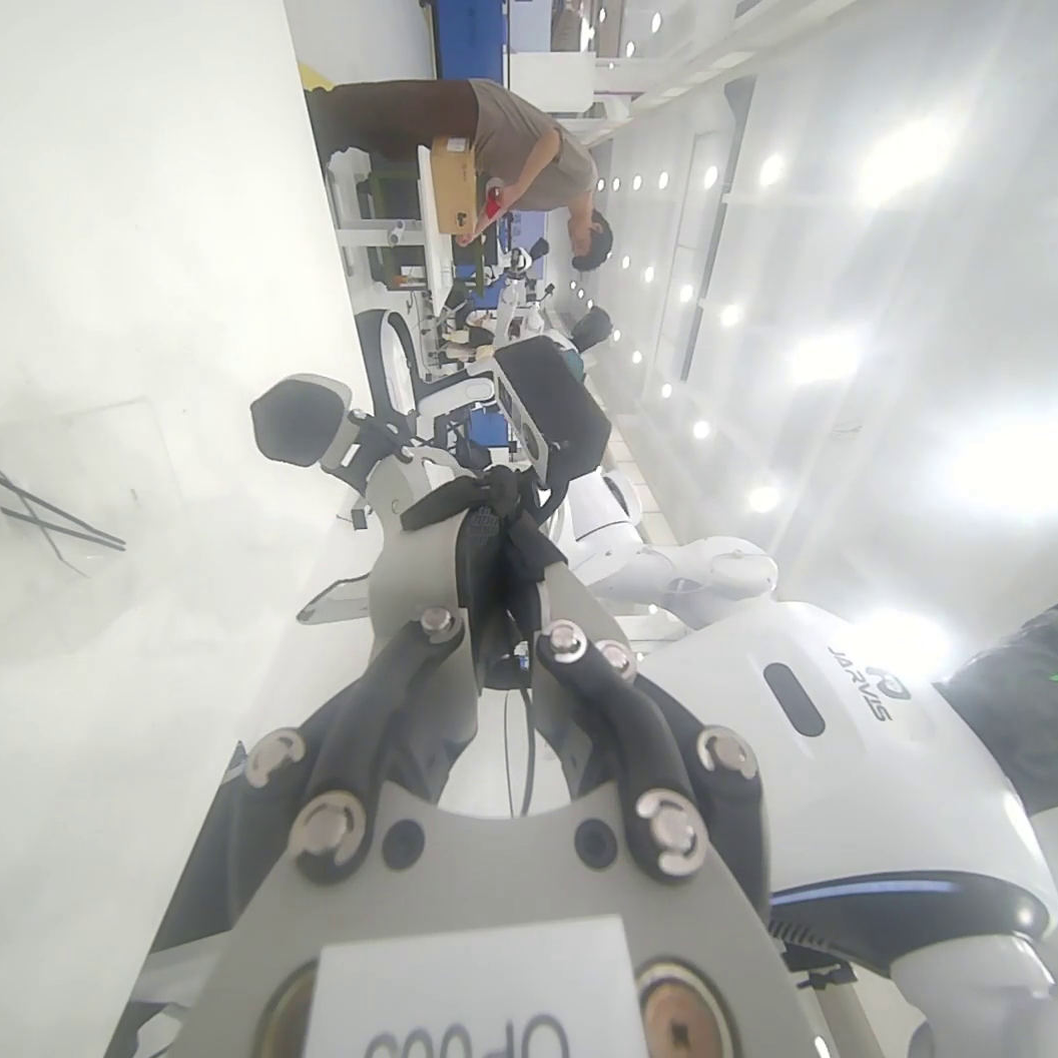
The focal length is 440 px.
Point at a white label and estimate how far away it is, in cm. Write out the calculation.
Location: (547, 990)
Edges: (317, 987), (634, 987)
Size in pixels = 634 − 317 = 317 px
Real size ≈ 3.3 cm
Distance = focal length × real size / size in pixels = 440 × 3.3 / 317 = 4.6 cm
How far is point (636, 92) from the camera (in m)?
5.633
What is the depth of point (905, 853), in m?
0.324
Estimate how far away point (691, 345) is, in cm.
575.8
